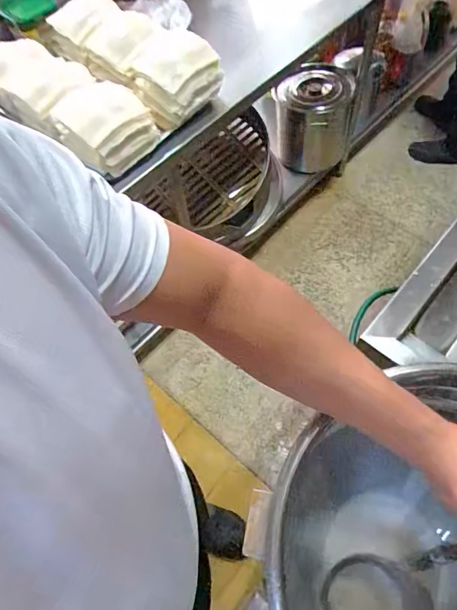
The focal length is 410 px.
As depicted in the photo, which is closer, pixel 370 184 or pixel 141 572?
pixel 141 572

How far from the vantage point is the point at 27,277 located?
0.729ft

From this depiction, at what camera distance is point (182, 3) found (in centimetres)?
115.8

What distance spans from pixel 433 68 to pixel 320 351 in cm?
218.6

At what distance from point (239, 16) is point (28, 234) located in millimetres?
1700

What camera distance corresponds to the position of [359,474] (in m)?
0.64

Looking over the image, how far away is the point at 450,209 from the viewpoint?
1.91m

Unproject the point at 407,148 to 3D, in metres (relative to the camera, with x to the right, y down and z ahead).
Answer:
(0.902, -0.786, 2.061)

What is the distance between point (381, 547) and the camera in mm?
587

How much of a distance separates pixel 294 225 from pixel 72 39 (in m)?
1.15

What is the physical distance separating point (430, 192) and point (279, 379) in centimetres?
191.4

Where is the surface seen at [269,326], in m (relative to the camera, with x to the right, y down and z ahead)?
(0.036, 0.019, 0.368)

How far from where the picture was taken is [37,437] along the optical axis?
8.64 inches

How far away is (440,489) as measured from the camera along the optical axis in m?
0.33

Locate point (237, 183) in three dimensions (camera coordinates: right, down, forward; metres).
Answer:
(0.031, -0.420, 1.425)

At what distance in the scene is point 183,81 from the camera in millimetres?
944

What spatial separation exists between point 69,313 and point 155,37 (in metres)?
1.01

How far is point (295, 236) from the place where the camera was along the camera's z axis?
6.209ft

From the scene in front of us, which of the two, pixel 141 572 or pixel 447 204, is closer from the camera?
pixel 141 572

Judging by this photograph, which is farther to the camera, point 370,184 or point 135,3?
point 370,184

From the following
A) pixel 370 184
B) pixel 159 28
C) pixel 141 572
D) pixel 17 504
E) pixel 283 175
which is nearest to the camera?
pixel 17 504

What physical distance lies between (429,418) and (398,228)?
1.69 m

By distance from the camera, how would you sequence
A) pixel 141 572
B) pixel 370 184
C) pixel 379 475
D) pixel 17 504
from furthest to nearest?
pixel 370 184 > pixel 379 475 > pixel 141 572 > pixel 17 504
